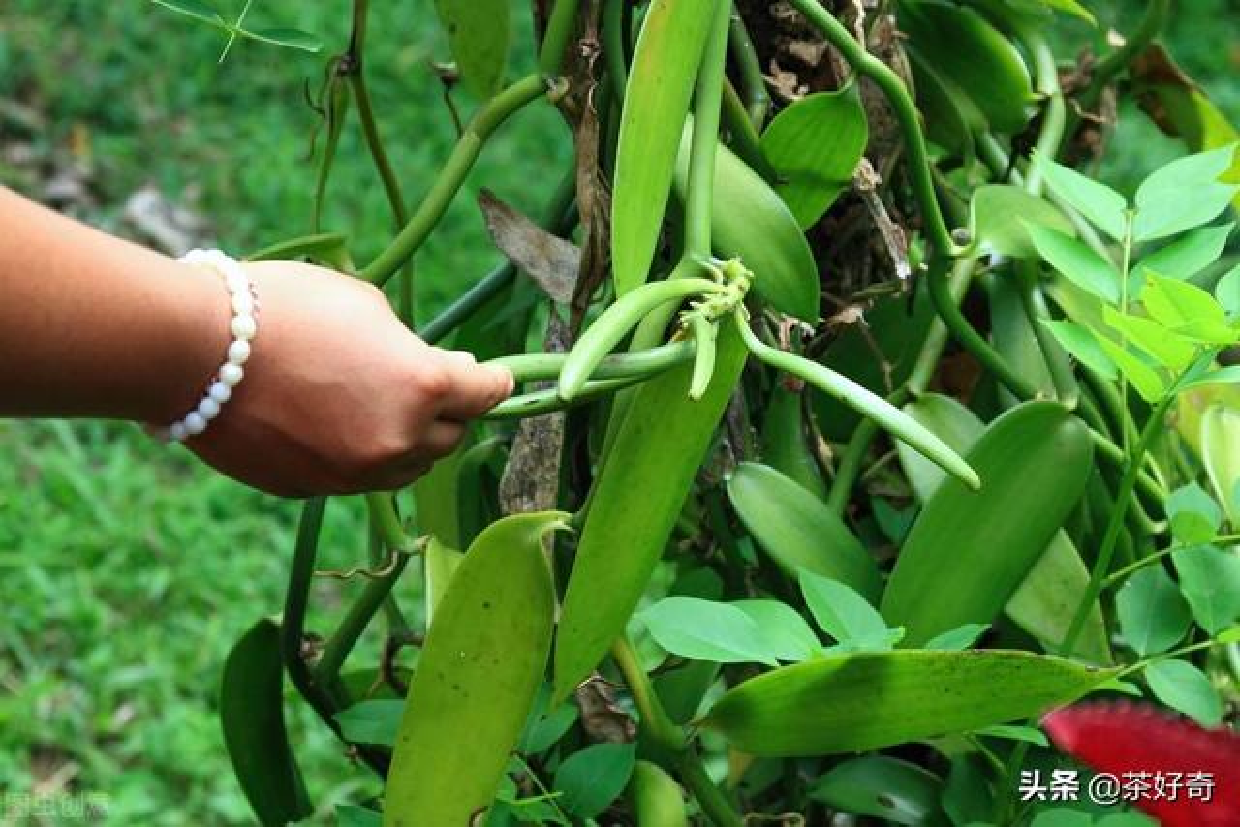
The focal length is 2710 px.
the surface at (332, 473) camera distance (cm): 89
the large glossy leaf at (890, 700) camera distance (cm): 95
the white bead bracelet at (235, 345) camera distance (cm): 86
the surface at (1016, 169) camera distance (cm): 117
the surface at (692, 612) camera distance (cm): 96
the surface at (758, 417) camera distance (cm): 109
